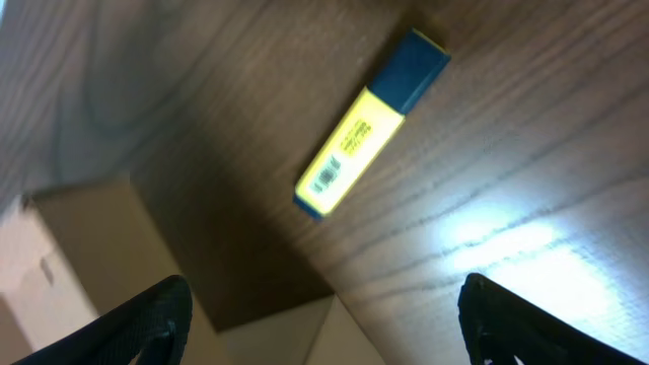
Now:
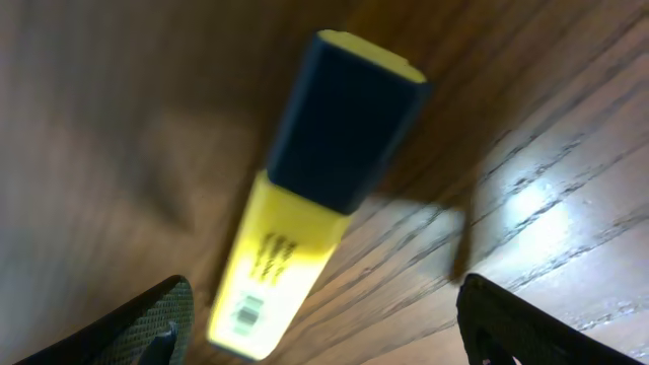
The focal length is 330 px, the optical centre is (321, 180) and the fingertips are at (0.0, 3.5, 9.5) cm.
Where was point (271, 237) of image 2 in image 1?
[358, 123]
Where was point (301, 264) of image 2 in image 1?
[369, 141]
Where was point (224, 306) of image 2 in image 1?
[316, 166]
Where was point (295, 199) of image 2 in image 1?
[379, 101]
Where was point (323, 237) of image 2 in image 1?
[386, 126]
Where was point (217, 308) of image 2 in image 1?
[312, 168]
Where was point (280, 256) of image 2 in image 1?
[359, 134]
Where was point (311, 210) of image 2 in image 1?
[385, 108]
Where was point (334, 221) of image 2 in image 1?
[394, 117]
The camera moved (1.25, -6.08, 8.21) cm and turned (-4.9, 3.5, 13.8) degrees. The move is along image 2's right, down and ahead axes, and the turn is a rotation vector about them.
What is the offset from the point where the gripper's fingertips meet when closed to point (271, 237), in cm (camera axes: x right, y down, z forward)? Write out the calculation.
Match in image 1: (358, 123)
Lens distortion: small
With the camera's turn undone = (358, 123) rotated by (4.9, -3.5, -13.8) degrees = (320, 89)
Parallax in y = 89 - 237 = -148 px
Pixels from centre = 89 - 180 = -91 px
Depth = (focal length * move down - pixels from centre * move ahead) / parallax = (330 * (-6.08) - (-91) * 8.21) / (-148) = (-2006.4 - (-747.11)) / (-148) = -1259.29 / (-148) = 8.5 cm
Right of the camera = (x - centre x) * depth / focal length = (271 - 321) * 8.5 / 330 = -1.3 cm
Down from the camera = (y - centre y) * depth / focal length = (237 - 180) * 8.5 / 330 = 1.5 cm
From the fingertips = (right, down, depth) - fingertips = (-1.3, 1.5, 8.5) - (0.0, 3.5, 9.5) = (-1.3, -2.0, -1.0) cm
Would closing now pinch that exact spot? no
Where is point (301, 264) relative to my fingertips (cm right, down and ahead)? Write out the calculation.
Match in image 1: (369, 141)
Lens distortion: small
With the camera's turn undone = (369, 141) rotated by (4.9, -3.5, -13.8) degrees = (335, 105)
Parallax in y = 105 - 264 = -159 px
Pixels from centre = 105 - 180 = -75 px
Depth = (focal length * move down - pixels from centre * move ahead) / parallax = (330 * (-6.08) - (-75) * 8.21) / (-159) = (-2006.4 - (-615.75)) / (-159) = -1390.65 / (-159) = 8.7 cm
Right of the camera = (x - centre x) * depth / focal length = (301 - 321) * 8.7 / 330 = -0.5 cm
Down from the camera = (y - centre y) * depth / focal length = (264 - 180) * 8.7 / 330 = 2.2 cm
From the fingertips = (right, down, depth) - fingertips = (-0.5, 2.2, 8.7) - (0.0, 3.5, 9.5) = (-0.5, -1.3, -0.8) cm
Would closing now pinch that exact spot? maybe
